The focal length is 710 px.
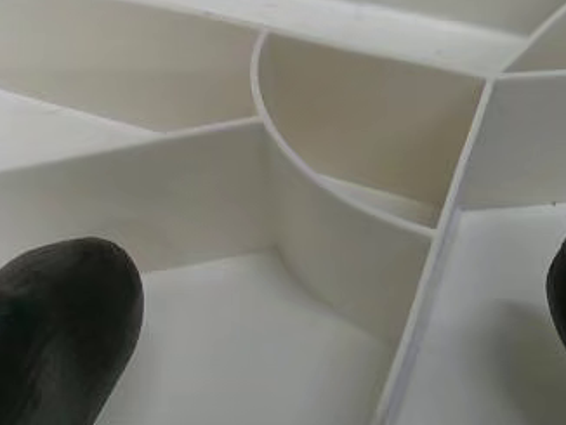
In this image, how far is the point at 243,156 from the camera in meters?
0.109

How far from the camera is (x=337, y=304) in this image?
0.124 m

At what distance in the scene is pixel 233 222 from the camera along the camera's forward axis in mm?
121

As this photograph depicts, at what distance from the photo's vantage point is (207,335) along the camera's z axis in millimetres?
123

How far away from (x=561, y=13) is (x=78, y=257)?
0.315 feet

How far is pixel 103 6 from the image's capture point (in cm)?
14.1

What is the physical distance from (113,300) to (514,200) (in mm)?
71

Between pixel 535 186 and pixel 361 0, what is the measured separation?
0.090 meters

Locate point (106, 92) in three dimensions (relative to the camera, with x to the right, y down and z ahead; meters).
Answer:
(-0.040, -0.027, 0.161)

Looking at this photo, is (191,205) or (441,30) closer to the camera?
(191,205)

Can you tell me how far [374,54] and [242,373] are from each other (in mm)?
57

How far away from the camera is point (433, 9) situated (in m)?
0.165

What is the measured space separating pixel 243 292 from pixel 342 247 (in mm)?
24

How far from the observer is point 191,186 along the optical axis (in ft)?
0.368

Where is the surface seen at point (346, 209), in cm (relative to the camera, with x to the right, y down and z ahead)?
(0.9, -0.1, 10.6)

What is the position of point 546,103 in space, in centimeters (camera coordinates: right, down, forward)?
(4.1, -1.7, 11.0)

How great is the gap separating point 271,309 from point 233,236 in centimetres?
1.5

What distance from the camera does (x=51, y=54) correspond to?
159 mm

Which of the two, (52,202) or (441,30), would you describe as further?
(441,30)

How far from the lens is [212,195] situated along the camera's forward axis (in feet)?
0.378
